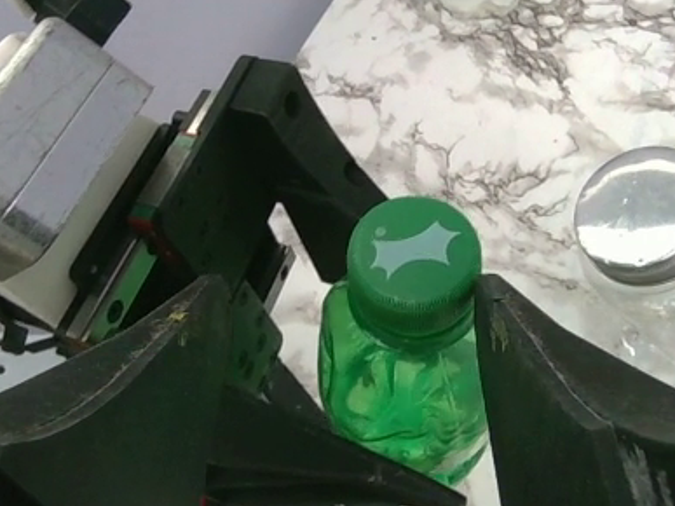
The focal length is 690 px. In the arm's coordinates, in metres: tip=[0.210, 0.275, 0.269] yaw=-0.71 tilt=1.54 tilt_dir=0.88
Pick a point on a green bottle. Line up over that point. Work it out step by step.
Green bottle: pixel (414, 287)
Going straight down, the gripper lands at: (443, 347)
Gap right in the picture ≈ 0.013 m, after correcting for the viewing angle (in raw pixels, the point is left of the landing spot)
Gap up in the picture ≈ -0.001 m
Picture right, in the arm's axes = (cos(yaw), sin(yaw)) = (cos(-0.71), sin(-0.71)) = (0.758, -0.652)
Picture up, in the arm's axes = (-sin(yaw), cos(yaw)) = (0.652, 0.758)
Move = gap right × picture right + gap up × picture up = 0.013 × (0.758, -0.652) + (-0.001) × (0.652, 0.758) = (0.009, -0.009) m
Goal = tip + move = (0.210, 0.275) + (0.009, -0.009) = (0.219, 0.266) m
Distance to move = √(0.009² + (-0.009)²) = 0.013 m
Lined up already (within 0.02 m)? 0.013 < 0.02, so yes
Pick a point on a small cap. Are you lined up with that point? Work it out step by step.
Small cap: pixel (649, 208)
Going straight down, the gripper lands at: (443, 347)
Gap right in the picture ≈ 0.038 m
Gap up in the picture ≈ 0.074 m
Picture right, in the arm's axes = (cos(yaw), sin(yaw)) = (cos(-0.71), sin(-0.71)) = (0.758, -0.652)
Picture up, in the arm's axes = (-sin(yaw), cos(yaw)) = (0.652, 0.758)
Move = gap right × picture right + gap up × picture up = 0.038 × (0.758, -0.652) + 0.074 × (0.652, 0.758) = (0.077, 0.031) m
Goal = tip + move = (0.210, 0.275) + (0.077, 0.031) = (0.287, 0.306) m
Distance to move = √(0.077² + 0.031²) = 0.083 m
Lined up (within 0.02 m)? 0.083 ≥ 0.02, so no
